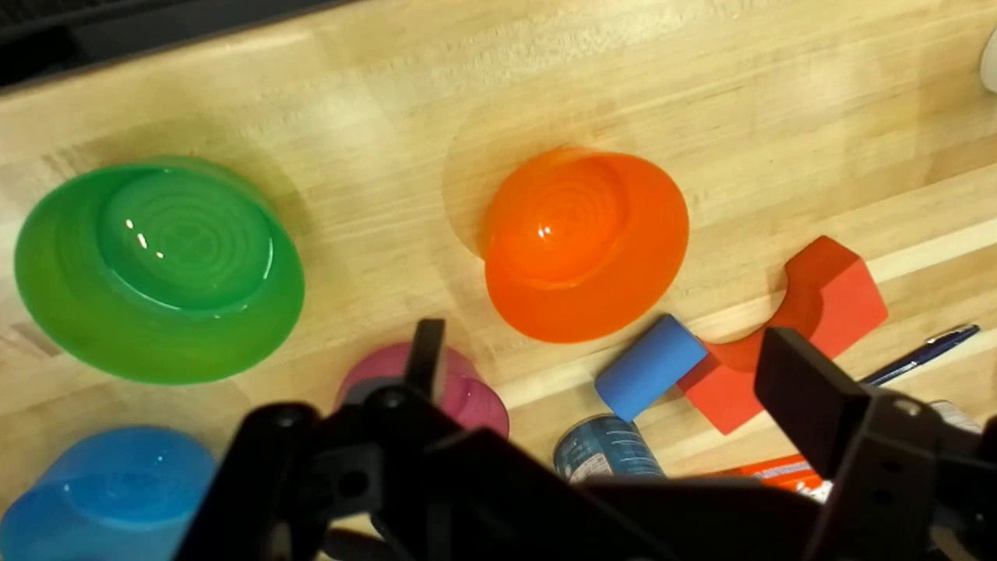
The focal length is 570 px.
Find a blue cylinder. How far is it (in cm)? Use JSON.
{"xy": [649, 367], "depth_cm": 39.3}
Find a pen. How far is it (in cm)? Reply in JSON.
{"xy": [918, 356], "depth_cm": 51.7}
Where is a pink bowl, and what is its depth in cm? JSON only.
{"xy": [471, 396], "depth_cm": 37.6}
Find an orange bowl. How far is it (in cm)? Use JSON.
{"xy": [589, 245], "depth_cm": 36.3}
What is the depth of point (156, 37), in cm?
106.9
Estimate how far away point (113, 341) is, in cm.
28.7
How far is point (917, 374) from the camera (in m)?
0.540
